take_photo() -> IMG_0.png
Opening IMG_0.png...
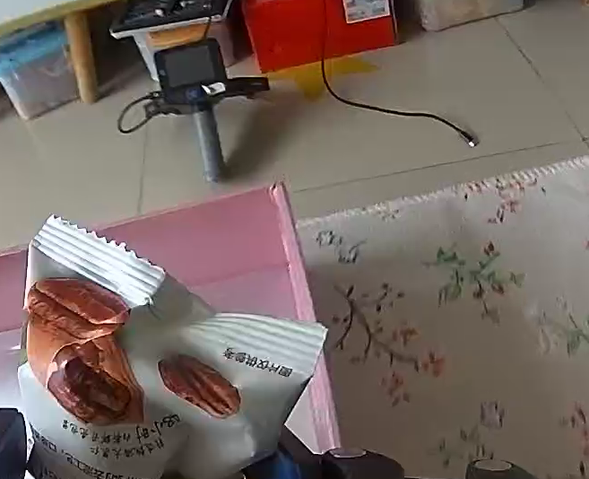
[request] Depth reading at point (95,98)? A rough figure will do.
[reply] 1056 millimeters
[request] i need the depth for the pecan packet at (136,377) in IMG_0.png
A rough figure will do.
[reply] 109 millimeters
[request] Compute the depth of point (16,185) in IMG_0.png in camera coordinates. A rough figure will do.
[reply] 944 millimeters
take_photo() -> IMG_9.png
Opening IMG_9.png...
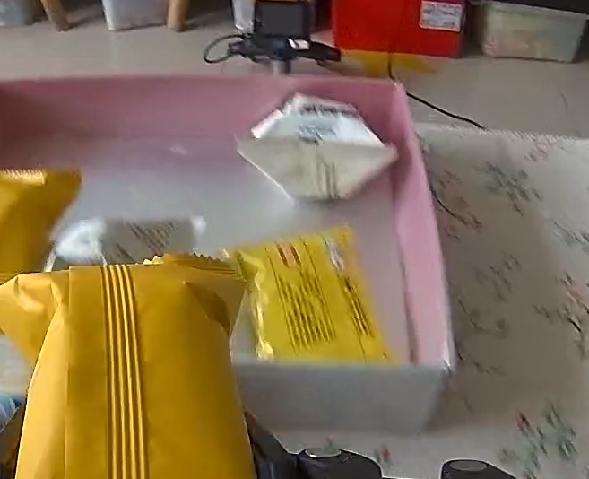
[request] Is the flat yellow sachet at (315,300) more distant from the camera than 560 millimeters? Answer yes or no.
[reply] no
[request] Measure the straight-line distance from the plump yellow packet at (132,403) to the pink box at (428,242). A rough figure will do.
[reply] 212 millimeters
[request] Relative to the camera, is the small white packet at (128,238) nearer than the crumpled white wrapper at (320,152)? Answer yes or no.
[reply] yes
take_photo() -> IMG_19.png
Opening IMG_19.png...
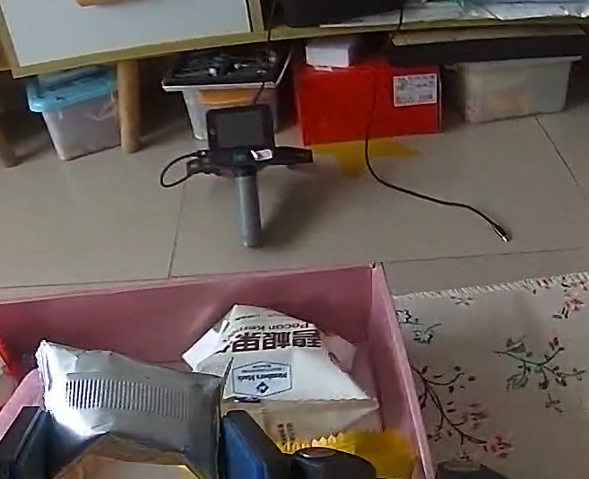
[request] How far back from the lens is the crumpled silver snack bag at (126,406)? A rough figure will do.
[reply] 127 millimeters
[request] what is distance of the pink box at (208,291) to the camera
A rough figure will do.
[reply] 273 millimeters
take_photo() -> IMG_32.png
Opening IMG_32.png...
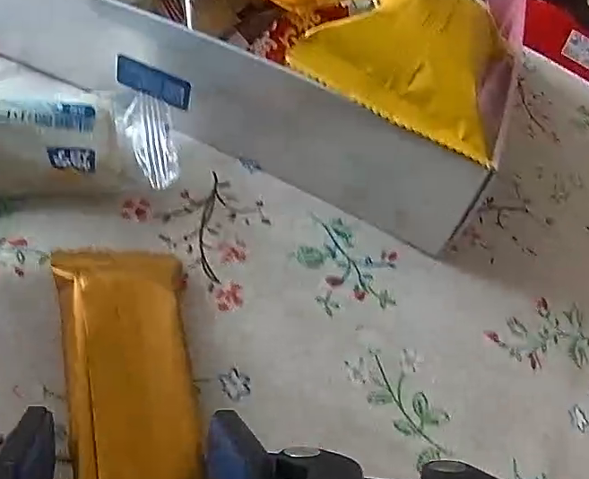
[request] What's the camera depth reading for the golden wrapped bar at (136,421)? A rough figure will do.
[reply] 146 millimeters
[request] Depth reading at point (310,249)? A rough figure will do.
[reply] 233 millimeters
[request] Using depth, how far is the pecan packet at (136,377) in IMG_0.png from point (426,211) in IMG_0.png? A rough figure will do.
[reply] 217 millimeters
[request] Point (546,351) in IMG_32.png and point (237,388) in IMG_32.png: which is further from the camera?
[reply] point (546,351) in IMG_32.png
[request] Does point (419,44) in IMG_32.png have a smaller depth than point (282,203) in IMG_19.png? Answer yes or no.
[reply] yes
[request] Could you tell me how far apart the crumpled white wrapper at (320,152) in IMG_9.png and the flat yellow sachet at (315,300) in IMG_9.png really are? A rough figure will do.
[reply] 83 millimeters
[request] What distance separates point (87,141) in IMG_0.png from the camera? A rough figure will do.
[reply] 992 millimeters
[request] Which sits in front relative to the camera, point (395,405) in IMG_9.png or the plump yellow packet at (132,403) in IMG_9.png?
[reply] the plump yellow packet at (132,403) in IMG_9.png
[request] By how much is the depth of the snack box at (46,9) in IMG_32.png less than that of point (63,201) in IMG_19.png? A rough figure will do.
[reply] 761 millimeters
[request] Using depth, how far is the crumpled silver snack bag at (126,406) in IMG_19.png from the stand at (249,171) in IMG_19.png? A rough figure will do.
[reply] 739 millimeters
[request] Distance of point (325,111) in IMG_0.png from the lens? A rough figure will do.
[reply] 934 millimeters
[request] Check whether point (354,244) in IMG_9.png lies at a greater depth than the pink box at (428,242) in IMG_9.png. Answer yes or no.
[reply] yes
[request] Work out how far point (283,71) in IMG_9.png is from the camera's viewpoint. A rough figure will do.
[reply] 949 millimeters
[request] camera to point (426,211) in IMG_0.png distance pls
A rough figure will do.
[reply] 304 millimeters
